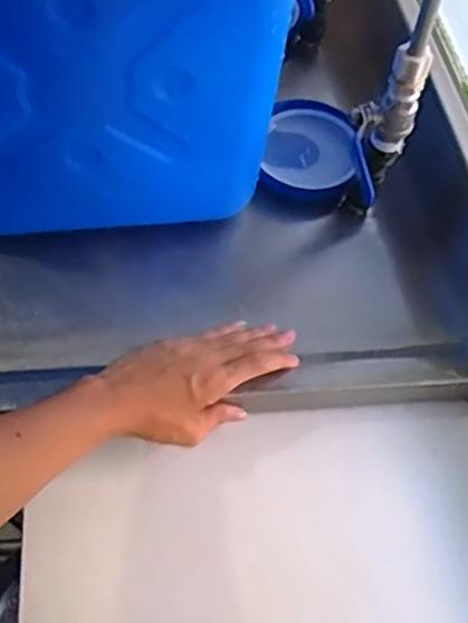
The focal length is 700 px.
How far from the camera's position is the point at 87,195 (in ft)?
1.975

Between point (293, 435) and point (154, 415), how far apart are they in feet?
0.463

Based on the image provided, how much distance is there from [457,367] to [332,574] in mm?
200

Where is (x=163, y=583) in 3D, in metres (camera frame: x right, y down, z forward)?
(-0.058, 0.207, 0.579)

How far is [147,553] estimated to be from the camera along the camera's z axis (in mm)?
582

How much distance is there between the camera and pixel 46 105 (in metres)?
0.494

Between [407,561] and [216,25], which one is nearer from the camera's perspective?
[216,25]

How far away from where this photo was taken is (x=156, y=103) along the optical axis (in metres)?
0.515

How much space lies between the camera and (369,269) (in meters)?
0.733

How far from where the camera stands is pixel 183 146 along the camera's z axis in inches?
22.29

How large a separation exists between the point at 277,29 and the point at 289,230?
268 mm

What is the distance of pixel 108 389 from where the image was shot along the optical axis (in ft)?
1.772

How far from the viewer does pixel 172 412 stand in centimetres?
56.3

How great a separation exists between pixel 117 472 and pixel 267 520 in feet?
0.422

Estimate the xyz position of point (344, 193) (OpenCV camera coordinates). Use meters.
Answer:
(0.110, -0.121, 0.714)

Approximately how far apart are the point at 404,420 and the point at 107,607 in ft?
0.969

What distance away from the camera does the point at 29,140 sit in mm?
519

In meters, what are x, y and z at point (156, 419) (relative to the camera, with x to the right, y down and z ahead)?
(-0.062, 0.081, 0.560)

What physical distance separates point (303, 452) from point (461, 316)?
7.64 inches

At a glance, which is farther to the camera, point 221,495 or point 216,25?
point 221,495
